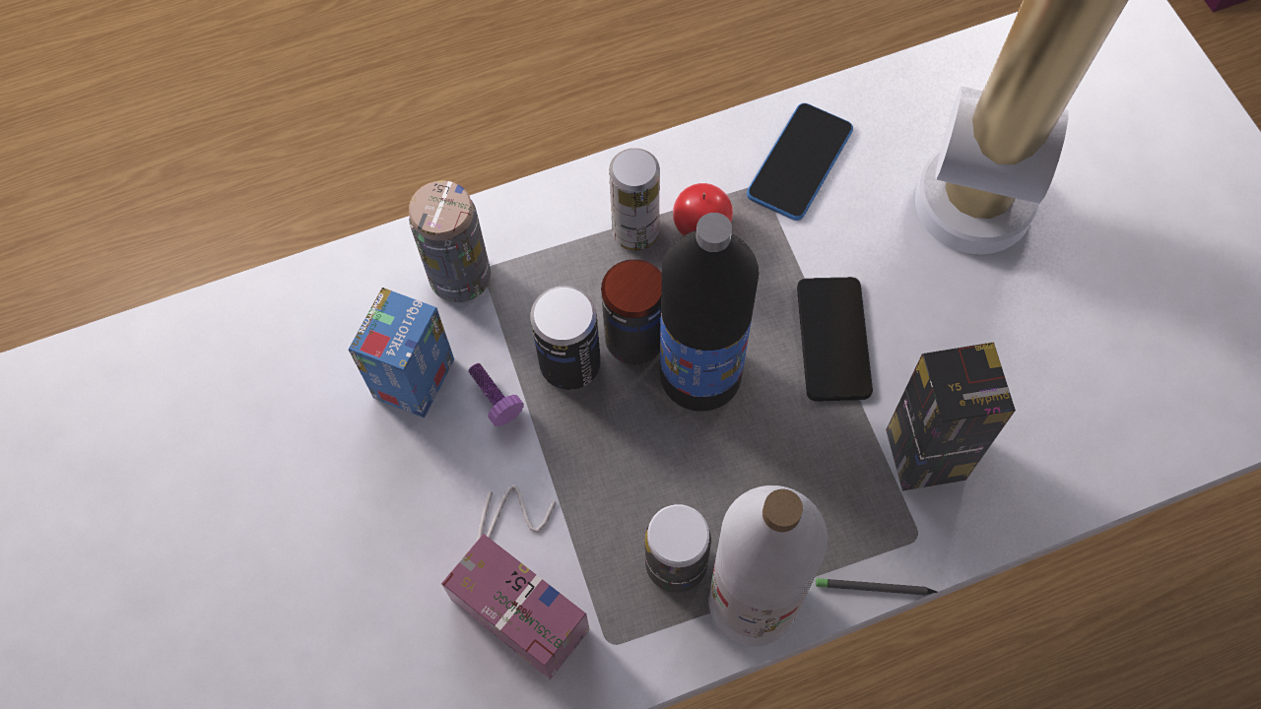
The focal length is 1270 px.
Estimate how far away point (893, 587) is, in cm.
125.6
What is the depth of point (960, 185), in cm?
137.0
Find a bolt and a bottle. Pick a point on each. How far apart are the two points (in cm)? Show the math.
Bolt: at (497, 398), depth ≈ 132.5 cm
Bottle: at (706, 314), depth ≈ 113.2 cm
Offset in the image plane ≈ 22.3 cm
Depth offset = 132.5 − 113.2 = 19.3 cm
Total distance = √(offset in the image plane² + depth offset²) = √(22.3² + 19.3²) = 29.5 cm
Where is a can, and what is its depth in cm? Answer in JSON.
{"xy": [632, 310], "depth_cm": 125.8}
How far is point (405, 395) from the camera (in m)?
1.299
